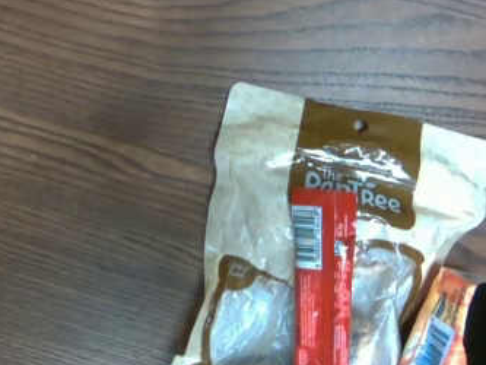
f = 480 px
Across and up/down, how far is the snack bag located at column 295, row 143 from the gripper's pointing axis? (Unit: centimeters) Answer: To center the snack bag located at column 295, row 143 on the tool axis, the gripper moves 5.0 centimeters to the right and 4.5 centimeters down.
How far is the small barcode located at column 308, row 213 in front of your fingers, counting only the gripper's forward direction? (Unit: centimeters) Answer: Looks like 13.6 centimeters.
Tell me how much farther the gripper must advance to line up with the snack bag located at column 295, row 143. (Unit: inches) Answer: Something like 6.6 inches.
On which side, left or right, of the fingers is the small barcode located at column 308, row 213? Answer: From what I can see, right.
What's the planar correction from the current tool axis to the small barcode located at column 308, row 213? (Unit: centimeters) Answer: The gripper should go 5.4 centimeters to the right and 7.1 centimeters down.
